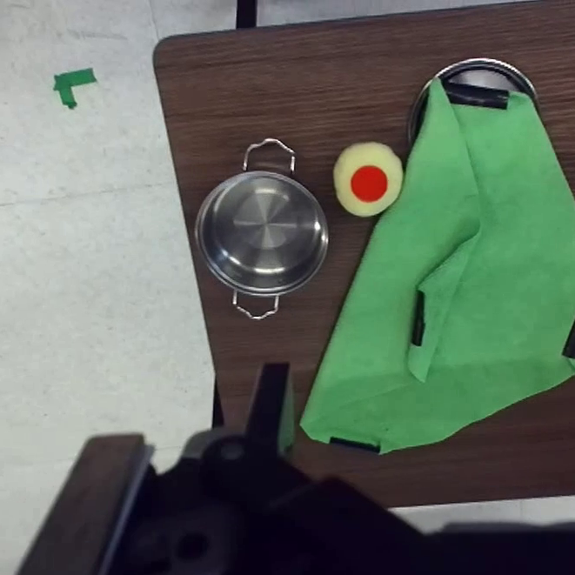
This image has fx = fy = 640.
Would the round metal-rimmed lid be in the half of this photo touching the neighbouring image if the neighbour went on the right? Format: JSON -> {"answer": "yes"}
Pushed sideways the short way to the frame's border, which border does the round metal-rimmed lid hit, left or right? Format: JSON -> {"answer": "right"}
